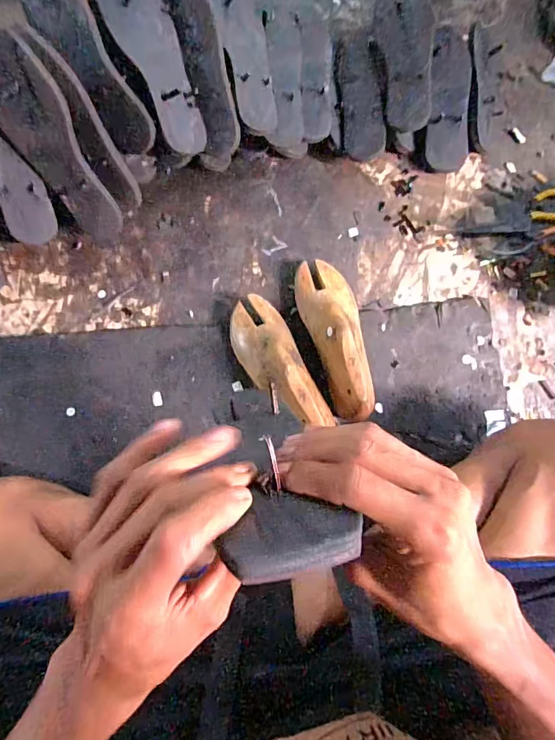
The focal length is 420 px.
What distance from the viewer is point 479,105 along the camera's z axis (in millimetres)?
657

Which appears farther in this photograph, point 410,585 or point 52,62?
point 52,62

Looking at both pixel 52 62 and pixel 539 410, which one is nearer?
pixel 52 62

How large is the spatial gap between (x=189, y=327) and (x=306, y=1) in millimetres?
548

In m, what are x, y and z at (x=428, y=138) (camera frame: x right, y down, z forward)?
(0.235, -0.359, 0.652)

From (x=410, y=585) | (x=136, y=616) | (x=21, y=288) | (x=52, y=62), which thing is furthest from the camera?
(x=21, y=288)

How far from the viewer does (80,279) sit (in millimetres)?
638

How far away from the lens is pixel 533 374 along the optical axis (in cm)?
57.8

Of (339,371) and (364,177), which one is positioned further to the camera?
(364,177)

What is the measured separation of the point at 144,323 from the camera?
616 mm

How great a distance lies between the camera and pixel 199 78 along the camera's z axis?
565 millimetres

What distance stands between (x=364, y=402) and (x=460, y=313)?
21.4cm

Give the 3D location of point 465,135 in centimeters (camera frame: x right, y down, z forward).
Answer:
(28.8, -36.0, 64.2)

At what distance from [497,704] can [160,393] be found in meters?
0.474

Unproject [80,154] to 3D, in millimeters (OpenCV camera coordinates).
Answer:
(-254, -278, 542)

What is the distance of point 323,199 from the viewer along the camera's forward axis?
2.153 ft

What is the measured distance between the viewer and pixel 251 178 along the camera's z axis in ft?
2.203

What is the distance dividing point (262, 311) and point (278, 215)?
176 mm

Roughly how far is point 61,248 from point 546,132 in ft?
2.650

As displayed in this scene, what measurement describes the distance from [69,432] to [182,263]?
0.952ft

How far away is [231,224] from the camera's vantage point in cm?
65.3

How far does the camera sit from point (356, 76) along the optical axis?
2.170 feet

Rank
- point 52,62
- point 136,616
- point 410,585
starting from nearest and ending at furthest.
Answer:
point 136,616 < point 410,585 < point 52,62
